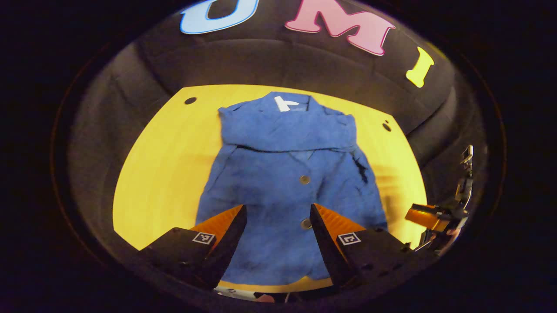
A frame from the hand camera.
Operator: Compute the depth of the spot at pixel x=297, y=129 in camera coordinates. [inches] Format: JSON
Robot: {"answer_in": 14.3}
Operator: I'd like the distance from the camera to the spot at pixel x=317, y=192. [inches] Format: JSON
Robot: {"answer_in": 10.7}
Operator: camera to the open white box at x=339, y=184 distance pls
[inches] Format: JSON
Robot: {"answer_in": null}
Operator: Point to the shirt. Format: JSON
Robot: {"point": [289, 187]}
